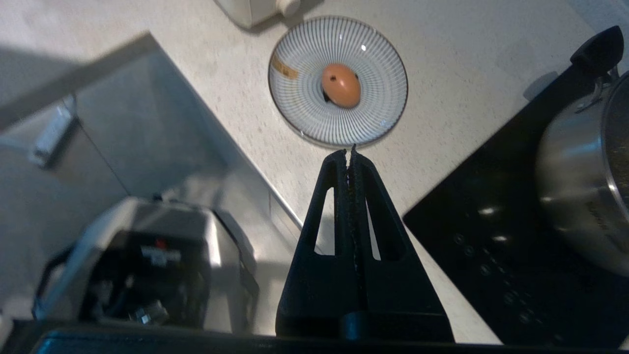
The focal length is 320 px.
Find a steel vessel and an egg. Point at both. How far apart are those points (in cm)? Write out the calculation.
Steel vessel: at (579, 172), depth ≈ 35.2 cm
Egg: at (340, 84), depth ≈ 38.4 cm
Difference across the image ≈ 28.8 cm
Depth difference = 38.4 − 35.2 = 3.2 cm
Straight-line distance = √(difference across the image² + depth difference²) = √(28.8² + 3.2²) = 29.0 cm
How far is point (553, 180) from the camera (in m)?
0.392
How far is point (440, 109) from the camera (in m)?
0.450
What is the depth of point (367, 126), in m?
0.410
